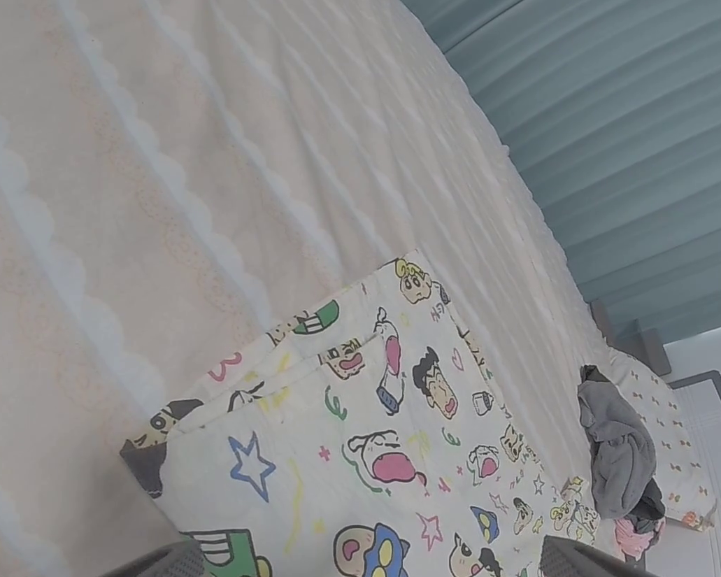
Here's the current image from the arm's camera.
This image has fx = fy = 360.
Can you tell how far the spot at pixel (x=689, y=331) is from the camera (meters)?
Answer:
About 1.421 meters.
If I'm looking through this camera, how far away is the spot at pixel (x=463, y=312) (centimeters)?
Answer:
About 37.5 centimeters.
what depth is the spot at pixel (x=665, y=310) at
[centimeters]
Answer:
About 147.4 centimeters.
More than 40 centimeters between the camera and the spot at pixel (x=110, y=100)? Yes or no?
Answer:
No.
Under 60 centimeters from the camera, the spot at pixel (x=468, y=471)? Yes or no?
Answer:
Yes.
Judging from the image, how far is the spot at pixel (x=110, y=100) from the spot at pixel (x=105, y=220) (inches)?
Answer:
About 3.4 inches.
